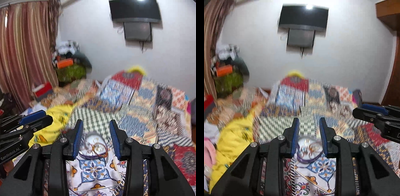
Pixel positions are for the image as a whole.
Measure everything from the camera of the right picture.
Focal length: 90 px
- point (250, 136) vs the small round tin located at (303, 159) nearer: the small round tin located at (303, 159)
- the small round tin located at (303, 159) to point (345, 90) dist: 773 millimeters
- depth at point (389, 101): 1326 millimeters
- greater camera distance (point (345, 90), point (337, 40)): point (337, 40)
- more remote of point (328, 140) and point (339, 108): point (339, 108)
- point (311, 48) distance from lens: 1275 millimeters
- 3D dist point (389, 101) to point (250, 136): 2345 millimeters
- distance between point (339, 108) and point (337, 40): 1154 millimeters
